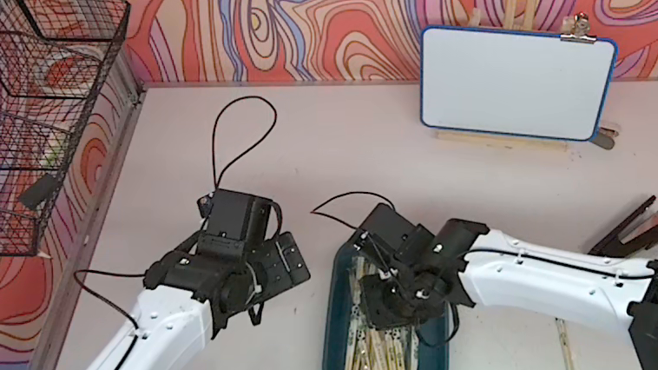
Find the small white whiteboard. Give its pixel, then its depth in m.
(528, 82), 0.999 m
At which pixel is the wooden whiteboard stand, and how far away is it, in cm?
(520, 0), 93.6 cm
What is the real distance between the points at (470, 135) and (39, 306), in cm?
73.3
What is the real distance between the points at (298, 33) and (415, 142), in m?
0.301
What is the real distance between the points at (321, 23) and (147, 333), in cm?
75.0
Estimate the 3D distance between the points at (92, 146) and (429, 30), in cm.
64.4
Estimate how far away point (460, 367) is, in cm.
89.4
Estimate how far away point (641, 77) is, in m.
1.267
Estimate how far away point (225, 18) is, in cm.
115.0
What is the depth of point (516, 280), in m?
0.581
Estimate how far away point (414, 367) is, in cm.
87.4
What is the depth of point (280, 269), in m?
0.771
